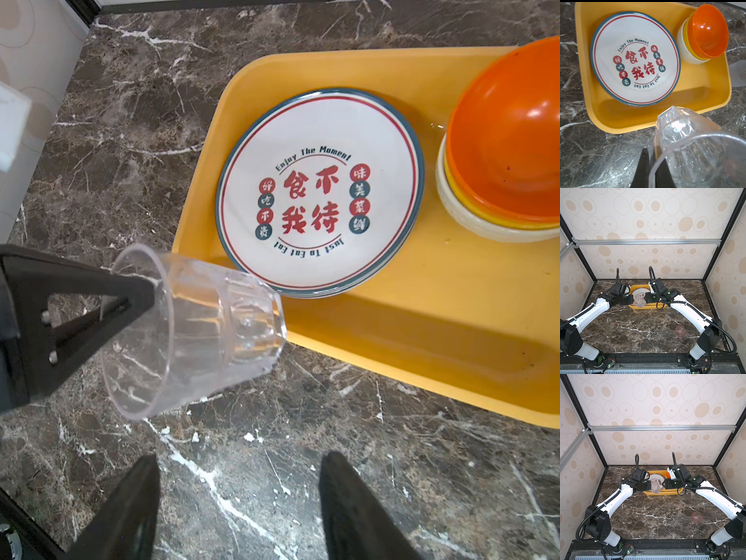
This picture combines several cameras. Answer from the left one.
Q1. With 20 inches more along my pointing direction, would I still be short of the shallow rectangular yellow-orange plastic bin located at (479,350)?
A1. nope

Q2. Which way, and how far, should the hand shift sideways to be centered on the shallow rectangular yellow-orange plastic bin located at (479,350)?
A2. 0.205 meters right

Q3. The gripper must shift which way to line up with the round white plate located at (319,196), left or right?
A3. right

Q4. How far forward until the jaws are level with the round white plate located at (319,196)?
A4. 0.265 meters

